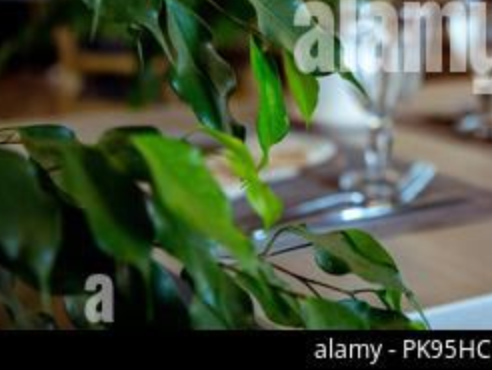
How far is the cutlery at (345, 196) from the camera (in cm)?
96.7
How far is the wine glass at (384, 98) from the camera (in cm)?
104.2
